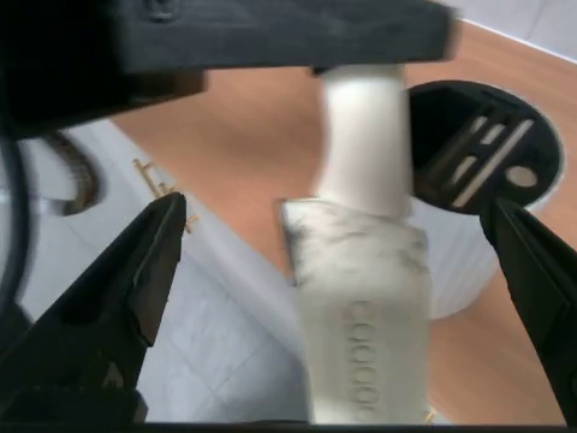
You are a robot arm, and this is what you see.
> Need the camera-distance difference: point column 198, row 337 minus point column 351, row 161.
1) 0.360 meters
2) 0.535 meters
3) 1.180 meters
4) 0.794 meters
3
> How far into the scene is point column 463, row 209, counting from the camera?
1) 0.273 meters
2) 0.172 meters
1
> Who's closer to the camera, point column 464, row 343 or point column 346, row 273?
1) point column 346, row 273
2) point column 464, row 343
1
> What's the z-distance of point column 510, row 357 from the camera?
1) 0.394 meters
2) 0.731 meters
1
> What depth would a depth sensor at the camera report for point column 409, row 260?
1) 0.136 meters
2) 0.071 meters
1
